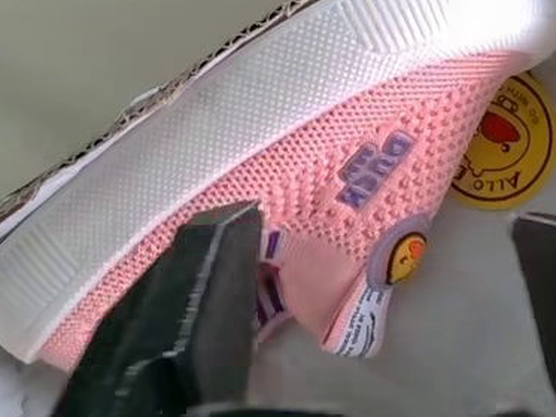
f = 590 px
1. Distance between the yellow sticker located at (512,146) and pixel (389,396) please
Roughly 9 centimeters.
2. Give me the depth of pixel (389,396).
The depth is 19 centimeters.
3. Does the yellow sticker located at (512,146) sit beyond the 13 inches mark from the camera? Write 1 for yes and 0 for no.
0
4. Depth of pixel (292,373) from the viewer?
19 centimeters, roughly.
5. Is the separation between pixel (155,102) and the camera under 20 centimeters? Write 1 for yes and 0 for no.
1
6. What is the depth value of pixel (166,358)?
It's 7 centimeters away.
